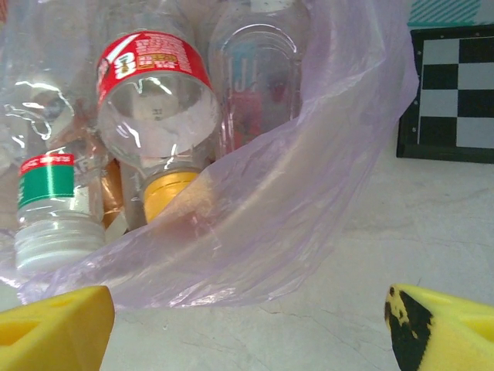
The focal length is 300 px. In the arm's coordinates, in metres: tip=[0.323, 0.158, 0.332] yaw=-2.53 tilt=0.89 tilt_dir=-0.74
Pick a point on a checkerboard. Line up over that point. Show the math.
Checkerboard: at (451, 93)
Where the gripper would land: (315, 312)
Gap right in the picture ~ 0.198 m
Gap up in the picture ~ 0.251 m
Picture right, in the arm's axes = (cos(yaw), sin(yaw)) = (cos(-2.53), sin(-2.53)) = (-0.819, -0.574)
Picture up, in the arm's axes = (-sin(yaw), cos(yaw)) = (0.574, -0.819)
Move = gap right * picture right + gap up * picture up = 0.198 * (-0.819, -0.574) + 0.251 * (0.574, -0.819) = (-0.018, -0.319) m
Target = tip + move = (0.323, 0.158) + (-0.018, -0.319) = (0.305, -0.161) m
Length of the move = sqrt((-0.018)**2 + (-0.319)**2) = 0.320 m
Already lined up (within 0.02 m)? 0.320 >= 0.02, so no
